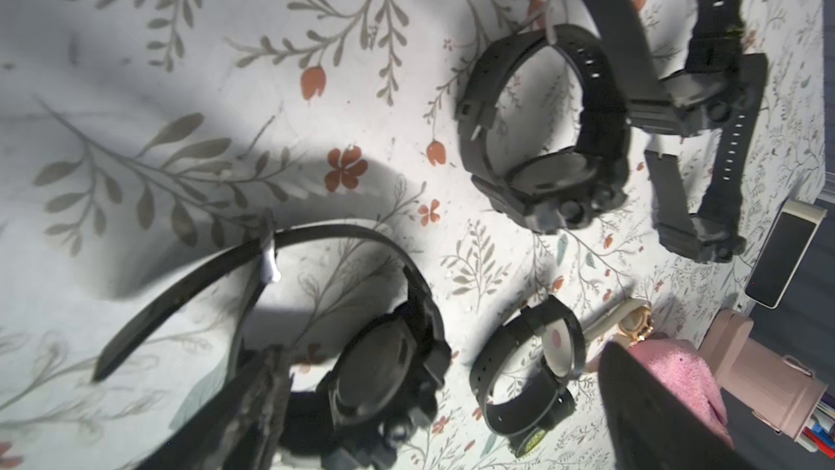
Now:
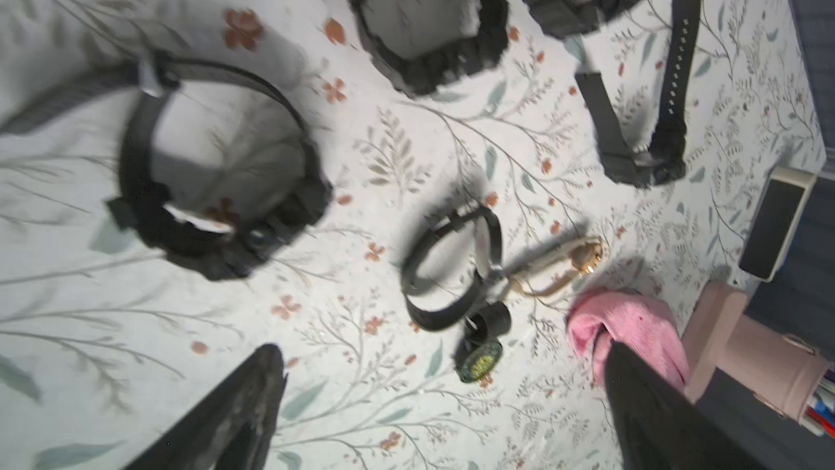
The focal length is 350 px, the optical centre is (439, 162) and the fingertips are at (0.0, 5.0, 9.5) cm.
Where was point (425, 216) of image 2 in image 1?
[498, 313]
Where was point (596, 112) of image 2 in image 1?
[661, 187]
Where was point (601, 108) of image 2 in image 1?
[669, 186]
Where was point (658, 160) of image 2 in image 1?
[717, 234]
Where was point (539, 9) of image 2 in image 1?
[635, 106]
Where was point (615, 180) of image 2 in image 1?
[671, 250]
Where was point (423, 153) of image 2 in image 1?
[503, 254]
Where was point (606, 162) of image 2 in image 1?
[664, 233]
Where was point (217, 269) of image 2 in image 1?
[343, 465]
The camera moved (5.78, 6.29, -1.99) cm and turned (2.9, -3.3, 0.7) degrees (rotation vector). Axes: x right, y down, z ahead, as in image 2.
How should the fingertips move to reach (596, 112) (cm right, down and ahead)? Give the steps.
Match in image 1: (661, 187)
Lens distortion: small
Without the rotation = (661, 187) rotated by (-2.9, 3.3, -0.7) degrees = (692, 203)
Parallax in x = 692 − 596 = 96 px
Pixels from centre = 692 − 439 = 253 px
Depth = (focal length × move right − pixels from centre × move ahead) ÷ parallax = (350 × 5.78 − 253 × (-1.99)) ÷ 96 = (2023 − (-503.47)) ÷ 96 = 2526.47 ÷ 96 = 26.3 cm
Right of the camera ≈ 11.8 cm
Down from the camera ≈ -3.5 cm
Offset = (right, down, depth) − fingertips = (11.8, -3.5, 26.3) − (0.0, 5.0, 9.5) = (11.8, -8.5, 16.8) cm
Between the fingers? no
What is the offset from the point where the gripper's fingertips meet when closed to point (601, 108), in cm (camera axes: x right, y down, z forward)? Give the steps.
Match in image 1: (669, 186)
Lens distortion: small
Without the rotation = (669, 186) rotated by (-2.9, 3.3, -0.7) degrees = (701, 202)
Parallax in x = 701 − 601 = 100 px
Pixels from centre = 701 − 439 = 262 px
Depth = (focal length × move right − pixels from centre × move ahead) ÷ parallax = (350 × 5.78 − 262 × (-1.99)) ÷ 100 = (2023 − (-521.38)) ÷ 100 = 2544.38 ÷ 100 = 25.4 cm
Right of the camera ≈ 11.7 cm
Down from the camera ≈ -3.6 cm
Offset = (right, down, depth) − fingertips = (11.7, -3.6, 25.4) − (0.0, 5.0, 9.5) = (11.7, -8.6, 15.9) cm
Between the fingers? no
